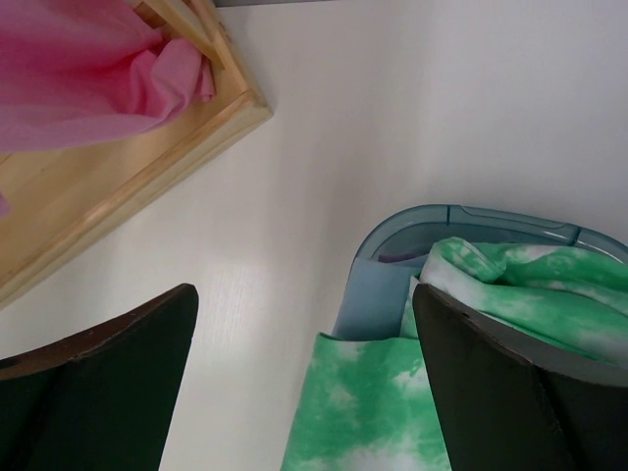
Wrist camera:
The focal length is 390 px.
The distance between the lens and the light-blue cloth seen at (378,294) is 32.3 centimetres.
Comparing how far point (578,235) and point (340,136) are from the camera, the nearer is point (578,235).
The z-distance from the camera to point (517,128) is 40.0 centimetres.
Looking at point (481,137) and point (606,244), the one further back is point (481,137).
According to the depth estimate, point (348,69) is 46.6 centimetres from the camera.
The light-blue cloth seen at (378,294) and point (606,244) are 18.1 centimetres apart.
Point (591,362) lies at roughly 7.8 centimetres from the camera.
